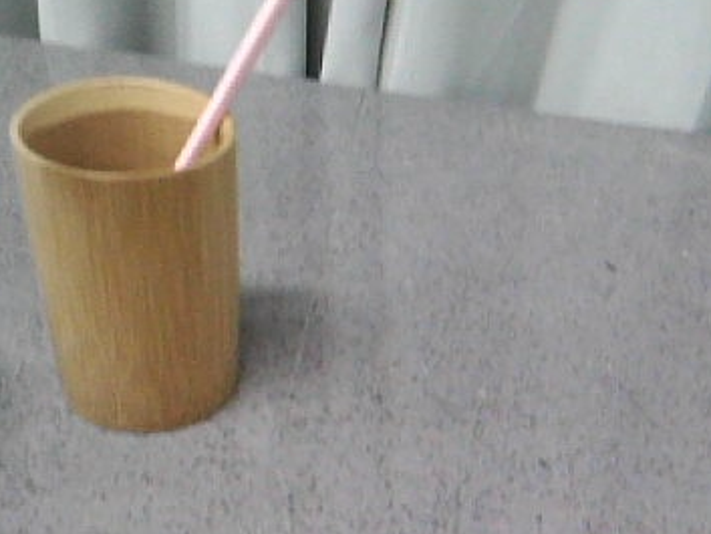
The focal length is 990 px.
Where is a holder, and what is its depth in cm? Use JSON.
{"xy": [131, 258], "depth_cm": 37.4}
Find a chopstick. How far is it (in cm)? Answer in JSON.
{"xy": [262, 29], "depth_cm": 38.4}
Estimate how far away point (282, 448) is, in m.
0.440
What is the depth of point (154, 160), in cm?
42.5
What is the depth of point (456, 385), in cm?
48.7
